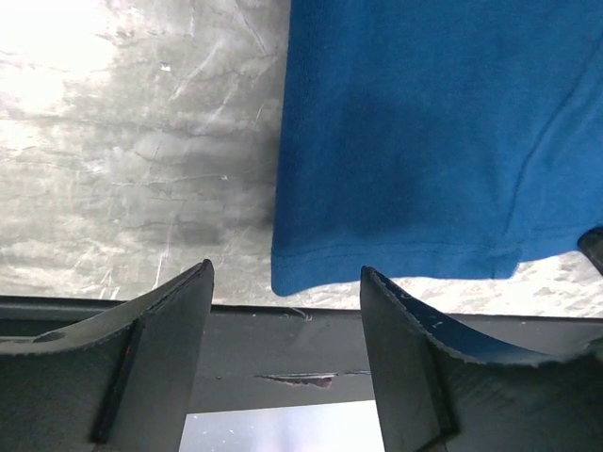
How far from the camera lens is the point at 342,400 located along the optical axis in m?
0.313

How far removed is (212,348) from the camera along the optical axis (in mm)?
217

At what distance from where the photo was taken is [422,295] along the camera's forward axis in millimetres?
229

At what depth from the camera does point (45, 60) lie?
0.103m

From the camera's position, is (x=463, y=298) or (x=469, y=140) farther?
(x=463, y=298)

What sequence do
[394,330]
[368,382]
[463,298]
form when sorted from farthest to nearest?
[368,382] > [463,298] > [394,330]

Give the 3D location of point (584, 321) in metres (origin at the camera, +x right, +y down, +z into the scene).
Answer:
(0.243, 0.080, 0.311)

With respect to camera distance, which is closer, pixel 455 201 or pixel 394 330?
pixel 394 330

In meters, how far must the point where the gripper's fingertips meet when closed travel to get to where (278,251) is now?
0.017

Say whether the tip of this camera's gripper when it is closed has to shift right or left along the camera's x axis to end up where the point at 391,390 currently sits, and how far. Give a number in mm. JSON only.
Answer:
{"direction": "right", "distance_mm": 30}

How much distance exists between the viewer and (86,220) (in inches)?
5.59

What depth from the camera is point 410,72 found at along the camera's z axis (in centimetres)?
12.5

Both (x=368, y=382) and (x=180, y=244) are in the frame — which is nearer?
(x=180, y=244)

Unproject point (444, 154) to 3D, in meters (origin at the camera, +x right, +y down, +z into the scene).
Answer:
(0.059, -0.030, 0.150)

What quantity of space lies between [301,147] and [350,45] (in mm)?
37

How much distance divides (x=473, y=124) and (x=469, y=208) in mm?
41

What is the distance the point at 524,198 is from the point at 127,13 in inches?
6.75

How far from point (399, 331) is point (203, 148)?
0.293 ft

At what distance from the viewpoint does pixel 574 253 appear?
0.229 metres

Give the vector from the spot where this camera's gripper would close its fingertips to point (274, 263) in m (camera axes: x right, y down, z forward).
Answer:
(-0.006, -0.002, 0.018)

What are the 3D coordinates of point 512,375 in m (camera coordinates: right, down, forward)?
(0.025, 0.018, 0.044)

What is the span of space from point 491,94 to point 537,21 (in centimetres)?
2.5

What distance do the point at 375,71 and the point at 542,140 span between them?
8.3cm

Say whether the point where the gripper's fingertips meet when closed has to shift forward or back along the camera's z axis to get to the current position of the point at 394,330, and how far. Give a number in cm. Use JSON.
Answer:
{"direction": "back", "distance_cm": 5.3}

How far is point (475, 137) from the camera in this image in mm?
146

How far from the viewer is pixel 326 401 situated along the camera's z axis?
306 millimetres

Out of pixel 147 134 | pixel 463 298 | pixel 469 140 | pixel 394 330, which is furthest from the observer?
pixel 463 298
